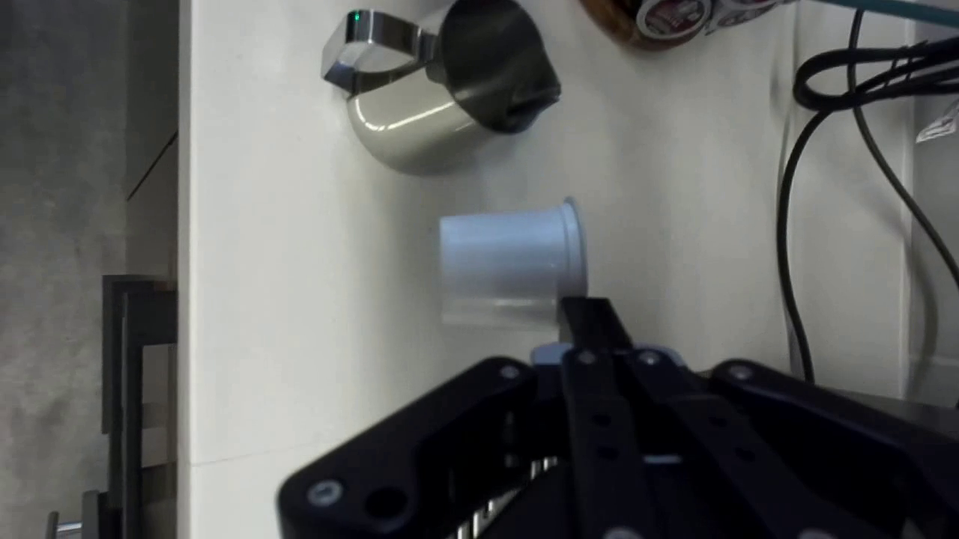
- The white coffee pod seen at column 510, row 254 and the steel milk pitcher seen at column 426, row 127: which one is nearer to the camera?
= white coffee pod
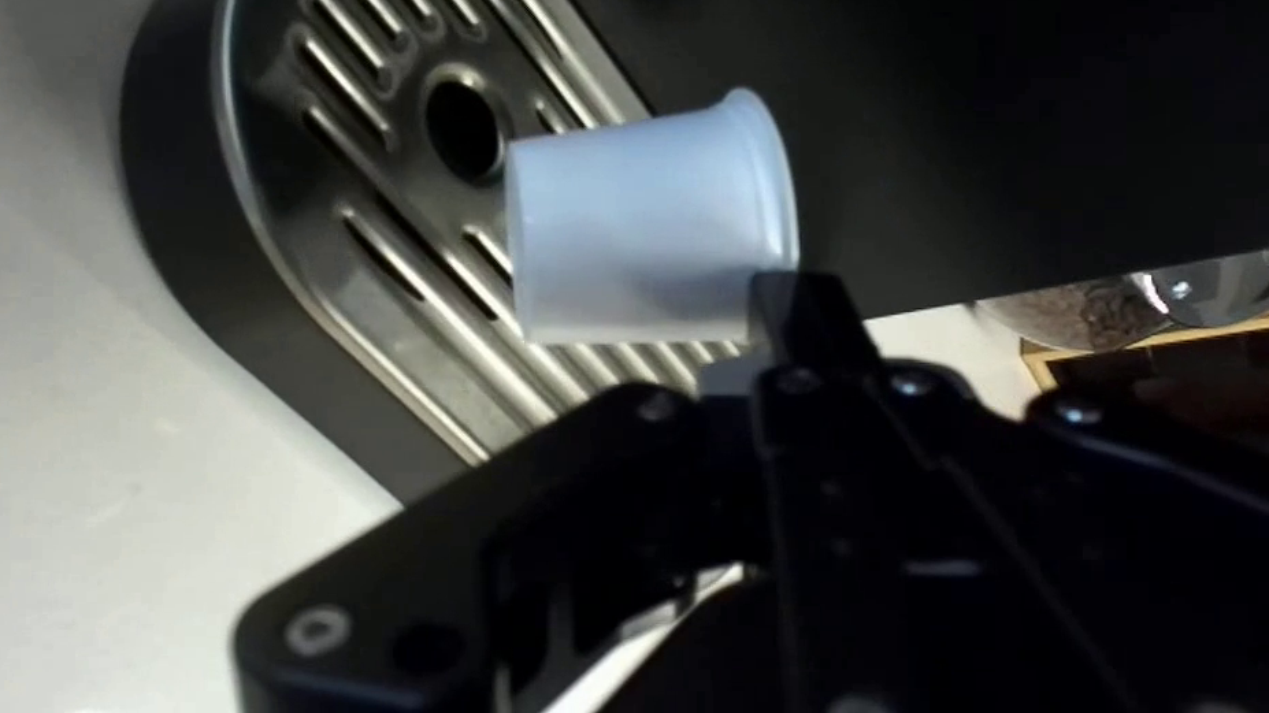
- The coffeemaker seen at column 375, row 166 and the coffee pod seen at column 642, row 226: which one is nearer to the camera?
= coffee pod
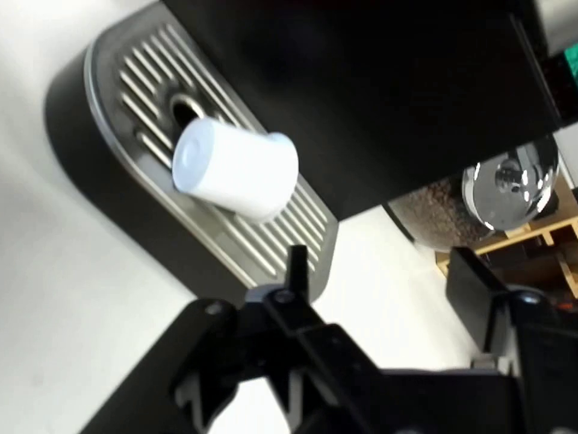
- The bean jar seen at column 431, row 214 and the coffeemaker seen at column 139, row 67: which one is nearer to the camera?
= coffeemaker
